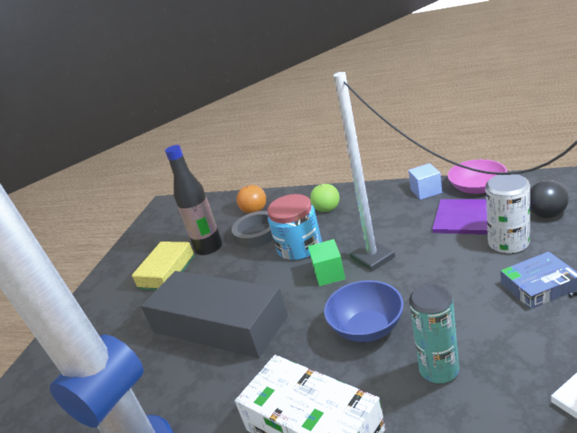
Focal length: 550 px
### Say which is more distant from the camera: the block at (326,262) or the surface at (302,371). Answer in a sentence.
Between the block at (326,262) and the surface at (302,371), the one lying at greater depth is the block at (326,262).

### Compared with the ball at (548,198), is the box at (539,280) farther from the camera?
No.

### Work out how far the surface at (227,341) is from the camera's viewpoint. Answer in a sentence.
The surface at (227,341) lies at roughly 0.859 m from the camera.

### Camera distance of the surface at (331,234)? Answer in a sentence.
The surface at (331,234) is at a depth of 1.089 m.

### What's the range from the camera to the surface at (322,277)? Answer in a sentence.
From the viewpoint of this photo, the surface at (322,277) is 0.951 m away.

### please estimate depth for the surface at (479,206)
Answer in a sentence.
The camera sees the surface at (479,206) at a depth of 1.038 m.

